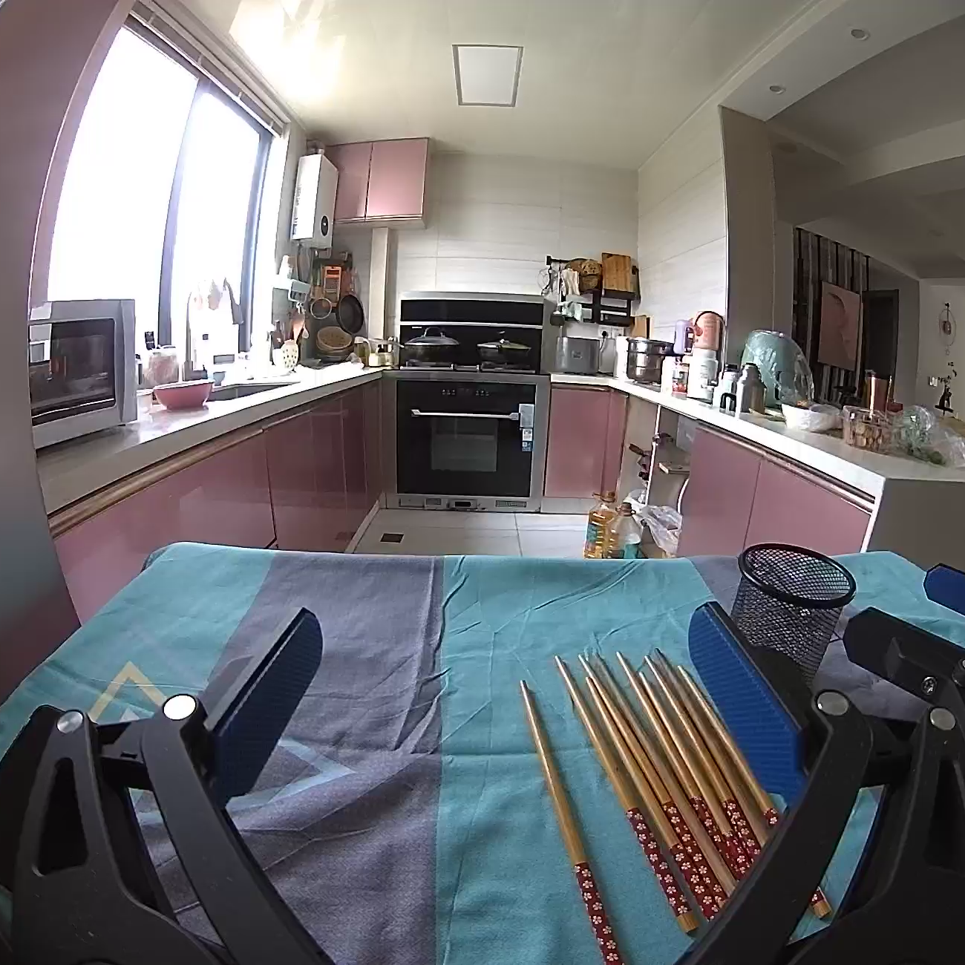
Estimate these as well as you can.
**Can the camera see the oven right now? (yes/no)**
Yes.

